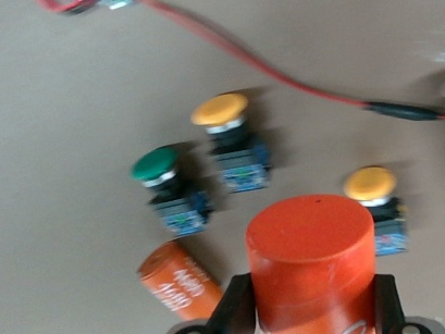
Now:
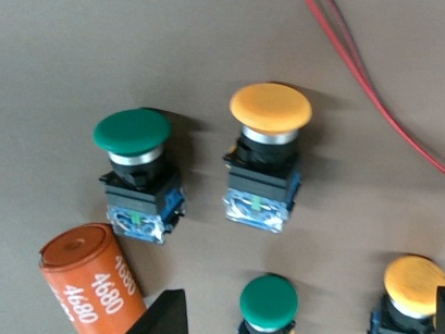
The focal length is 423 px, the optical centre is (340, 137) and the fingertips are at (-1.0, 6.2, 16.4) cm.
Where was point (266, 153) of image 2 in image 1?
[228, 137]
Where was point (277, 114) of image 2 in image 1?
[221, 110]
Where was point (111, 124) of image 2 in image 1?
[139, 164]
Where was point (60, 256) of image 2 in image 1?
[148, 268]
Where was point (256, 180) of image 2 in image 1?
[232, 157]
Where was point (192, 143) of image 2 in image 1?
[193, 158]
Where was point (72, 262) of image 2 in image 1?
[156, 268]
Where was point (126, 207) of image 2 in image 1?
[171, 214]
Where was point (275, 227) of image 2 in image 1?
[262, 184]
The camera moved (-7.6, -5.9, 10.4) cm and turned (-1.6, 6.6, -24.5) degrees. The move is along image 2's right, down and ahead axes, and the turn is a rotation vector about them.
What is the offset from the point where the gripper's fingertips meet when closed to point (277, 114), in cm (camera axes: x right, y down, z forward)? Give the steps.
In image 1: (221, 110)
Lens distortion: small
Without the rotation = (221, 110) rotated by (1.6, -6.6, 24.5) degrees = (193, 38)
Shift in x = 193 − 277 = -84 px
Pixels from centre = 193 − 340 = -147 px
Depth = (focal length × move right − pixels from centre × move ahead) / shift = (423 × (-7.6) − (-147) × 10.4) / (-84) = (-3214.8 − (-1528.8)) / (-84) = -1686 / (-84) = 20.1 cm
Right of the camera = (x − centre x) × depth / focal length = (277 − 340) × 20.1 / 423 = -3.0 cm
Down from the camera = (y − centre y) × depth / focal length = (114 − 137) × 20.1 / 423 = -1.1 cm
From the fingertips = (right, down, depth) − fingertips = (-3.0, -1.1, 20.1) − (-1.0, 6.2, 16.4) = (-2.0, -7.3, 3.7) cm
If I closed now, would that point be between the fingertips? no
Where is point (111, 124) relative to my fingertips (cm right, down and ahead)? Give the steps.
In image 1: (139, 164)
Lens distortion: small
Without the rotation = (139, 164) rotated by (1.6, -6.6, 24.5) degrees = (87, 52)
Shift in y = 52 − 124 = -72 px
Pixels from centre = 52 − 137 = -85 px
Depth = (focal length × move down − pixels from centre × move ahead) / shift = (423 × (-5.9) − (-85) × 10.4) / (-72) = (-2495.7 − (-884)) / (-72) = -1611.7 / (-72) = 22.4 cm
Right of the camera = (x − centre x) × depth / focal length = (111 − 340) × 22.4 / 423 = -12.1 cm
Down from the camera = (y − centre y) × depth / focal length = (124 − 137) × 22.4 / 423 = -0.7 cm
From the fingertips = (right, down, depth) − fingertips = (-12.1, -0.7, 22.4) − (-1.0, 6.2, 16.4) = (-11.1, -6.9, 6.0) cm
If I closed now, would that point be between the fingertips? no
